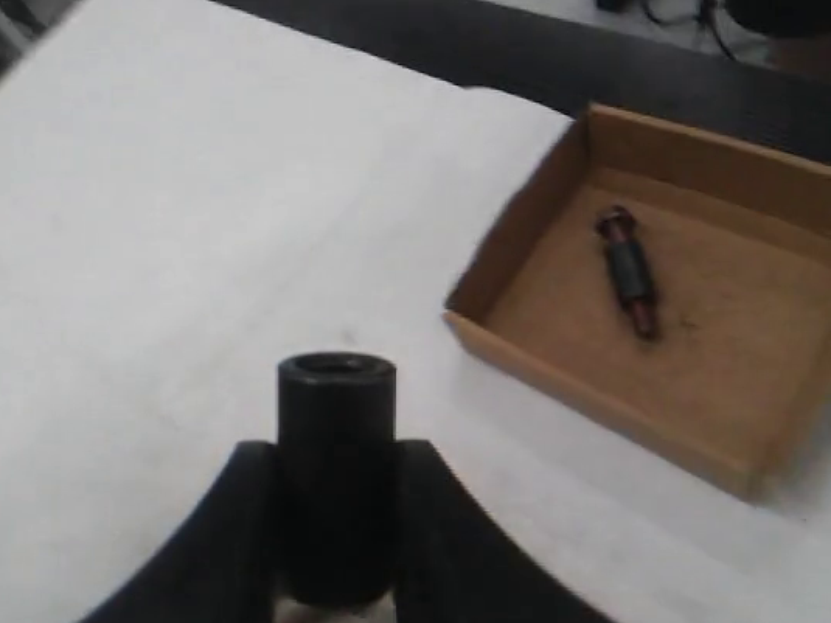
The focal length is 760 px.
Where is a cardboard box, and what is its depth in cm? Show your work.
Position in the image: (723, 396)
Edge pixels: (598, 420), (746, 143)
Size in the image = sqrt((746 - 598)^2 + (420 - 143)^2) = 314 px
Real size ≈ 15.9 cm
Distance = focal length * real size / size in the image = 760 * 15.9 / 314 = 38.5 cm
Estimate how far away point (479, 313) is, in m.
0.42
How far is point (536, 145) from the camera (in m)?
0.49
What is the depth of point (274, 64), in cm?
64.7
